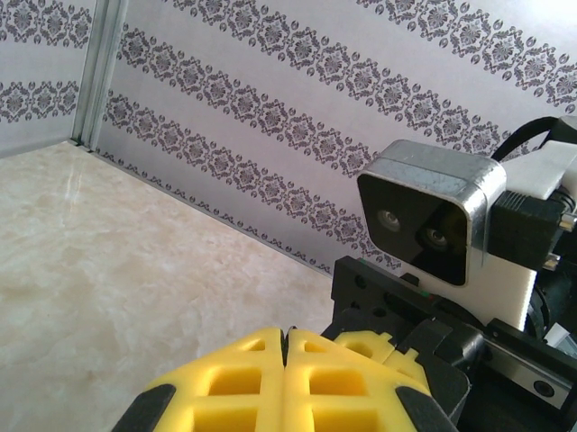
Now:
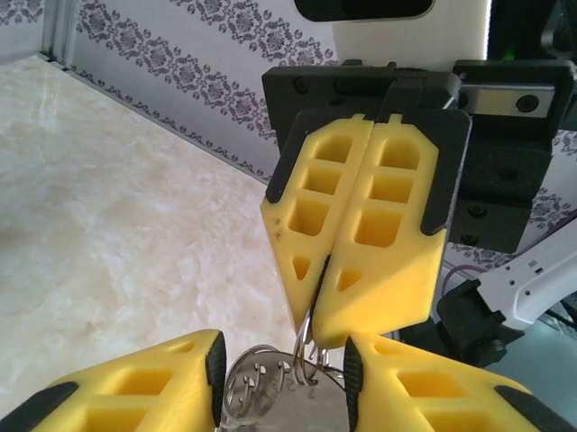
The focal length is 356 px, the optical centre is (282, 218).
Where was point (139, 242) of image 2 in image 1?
[144, 298]
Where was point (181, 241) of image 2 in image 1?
[184, 297]
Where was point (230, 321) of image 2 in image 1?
hidden
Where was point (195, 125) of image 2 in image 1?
[203, 195]
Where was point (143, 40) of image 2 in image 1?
[158, 124]
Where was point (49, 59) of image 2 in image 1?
[77, 144]
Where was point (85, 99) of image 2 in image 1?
[104, 175]
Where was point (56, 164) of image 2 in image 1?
[74, 229]
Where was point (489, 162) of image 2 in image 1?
moved
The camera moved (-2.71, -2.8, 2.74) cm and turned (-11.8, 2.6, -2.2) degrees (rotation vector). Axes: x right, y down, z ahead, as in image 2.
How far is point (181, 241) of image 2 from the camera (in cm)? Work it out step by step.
Same point in image 1: (184, 297)
Lens distortion: small
Corrected for the turn = (184, 297) rotated by (11.8, -2.6, 2.2) degrees = (167, 219)
Shift in y = 219 - 241 = -22 px
Pixels from centre = 219 - 218 = 1 px
Depth = (focal length * move down - pixels from centre * move ahead) / shift = (356 * (-2.8) - 1 * 2.74) / (-22) = (-996.8 - 2.74) / (-22) = -999.54 / (-22) = 45.4 cm
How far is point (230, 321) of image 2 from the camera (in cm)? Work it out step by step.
Same point in image 1: hidden, so can't triangulate
Depth by eye ≈ 40.7 cm
